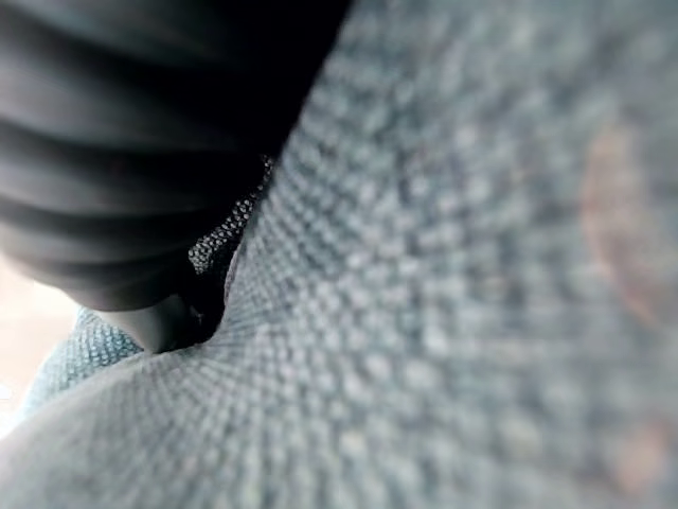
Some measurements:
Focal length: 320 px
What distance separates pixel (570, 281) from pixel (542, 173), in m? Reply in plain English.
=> distance from pixel (570, 281) to pixel (542, 173) is roughly 0.010 m
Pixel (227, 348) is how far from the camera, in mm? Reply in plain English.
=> The depth of pixel (227, 348) is 60 mm.
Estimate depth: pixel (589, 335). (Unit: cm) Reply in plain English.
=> The range from the camera to pixel (589, 335) is 2.6 cm.
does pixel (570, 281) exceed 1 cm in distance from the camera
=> Yes
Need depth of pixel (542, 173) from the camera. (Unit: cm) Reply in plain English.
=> The camera is separated from pixel (542, 173) by 2.8 cm.
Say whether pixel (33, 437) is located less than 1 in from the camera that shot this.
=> No
